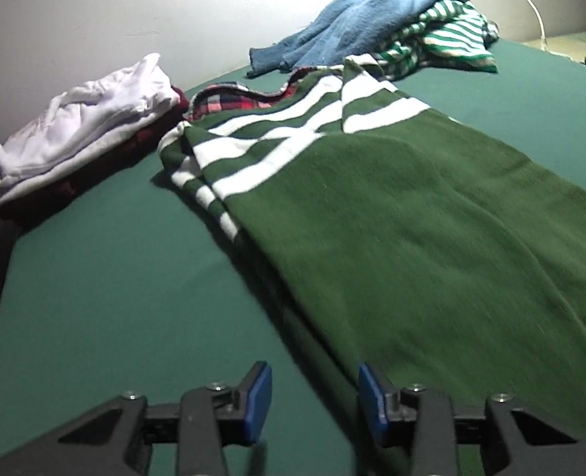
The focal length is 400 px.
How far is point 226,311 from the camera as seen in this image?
0.228 metres

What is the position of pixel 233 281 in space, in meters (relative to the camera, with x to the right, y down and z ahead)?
(-0.038, 0.027, 0.245)

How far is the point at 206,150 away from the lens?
1.142ft

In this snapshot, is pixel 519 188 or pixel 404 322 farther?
pixel 519 188

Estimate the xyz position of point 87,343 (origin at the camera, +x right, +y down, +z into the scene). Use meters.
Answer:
(-0.143, 0.069, 0.238)

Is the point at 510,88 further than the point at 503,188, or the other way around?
the point at 510,88

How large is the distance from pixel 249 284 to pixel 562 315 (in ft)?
0.578

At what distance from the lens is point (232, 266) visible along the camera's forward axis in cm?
25.6

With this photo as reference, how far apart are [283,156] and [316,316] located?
6.11 inches

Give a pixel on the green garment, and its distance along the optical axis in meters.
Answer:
(441, 252), 0.196 meters

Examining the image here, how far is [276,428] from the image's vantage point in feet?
0.542

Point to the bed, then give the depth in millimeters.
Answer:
(123, 284), 275 millimeters

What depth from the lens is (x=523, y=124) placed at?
0.307m

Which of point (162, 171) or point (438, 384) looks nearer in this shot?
point (438, 384)

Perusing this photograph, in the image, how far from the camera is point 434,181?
0.782ft

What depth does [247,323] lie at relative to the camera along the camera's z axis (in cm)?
21.7

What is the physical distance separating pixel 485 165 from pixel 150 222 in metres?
0.270

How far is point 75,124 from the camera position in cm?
42.6

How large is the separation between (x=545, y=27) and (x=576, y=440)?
1259mm
